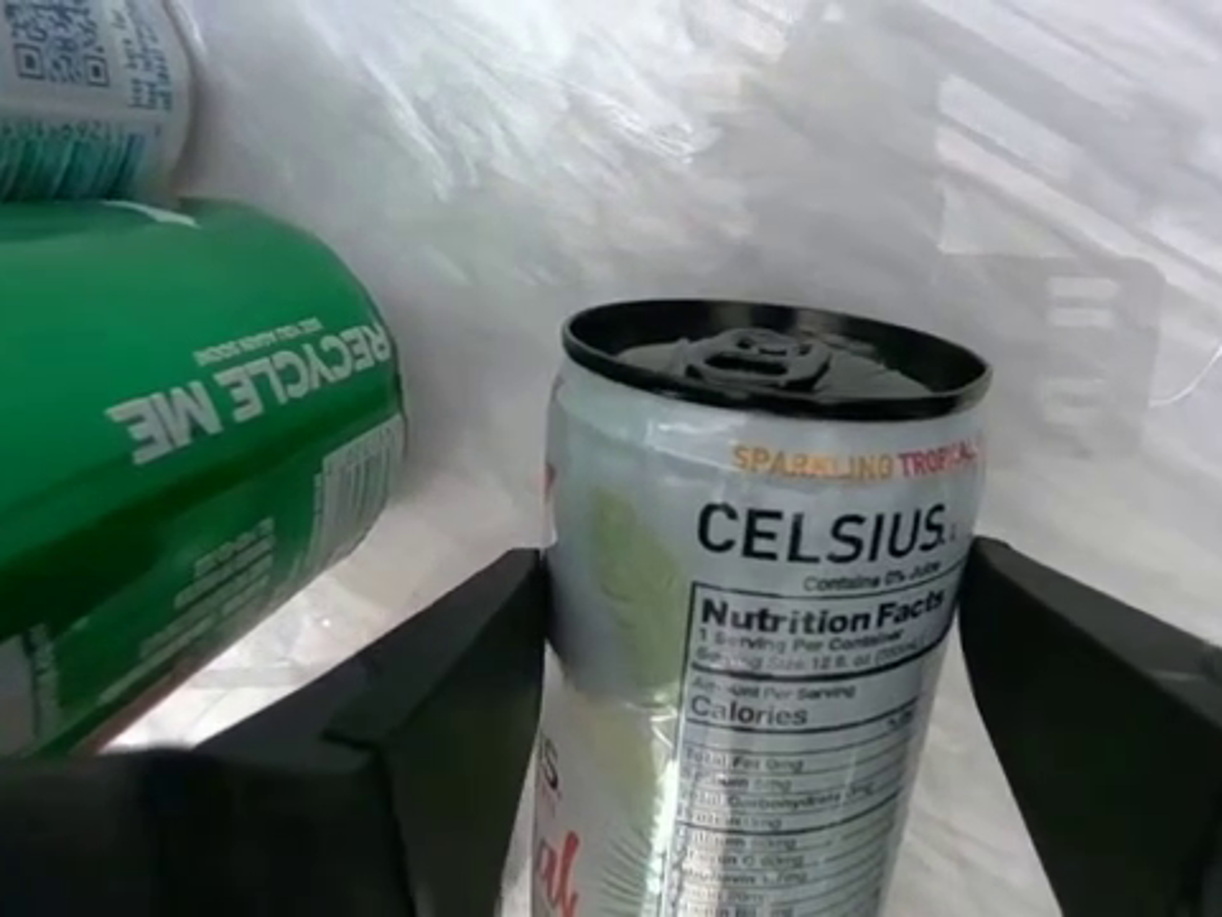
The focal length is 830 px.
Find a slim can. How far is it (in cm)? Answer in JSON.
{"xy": [765, 436], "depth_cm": 8.1}
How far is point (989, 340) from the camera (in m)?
0.13
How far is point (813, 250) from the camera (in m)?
0.13
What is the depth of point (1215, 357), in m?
0.13
